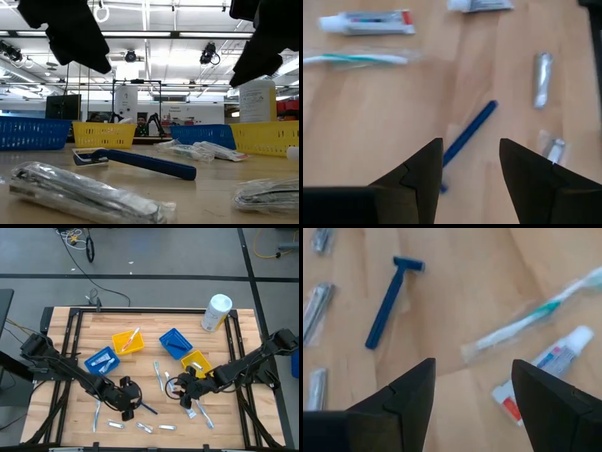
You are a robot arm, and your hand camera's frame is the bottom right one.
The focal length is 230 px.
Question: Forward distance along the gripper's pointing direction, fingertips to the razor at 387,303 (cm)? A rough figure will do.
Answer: Something like 14 cm.

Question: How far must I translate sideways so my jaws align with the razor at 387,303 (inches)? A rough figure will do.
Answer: My estimate is 3 in to the left.

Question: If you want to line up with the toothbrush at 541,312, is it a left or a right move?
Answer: That's right.

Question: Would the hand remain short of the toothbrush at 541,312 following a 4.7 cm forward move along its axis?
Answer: Yes

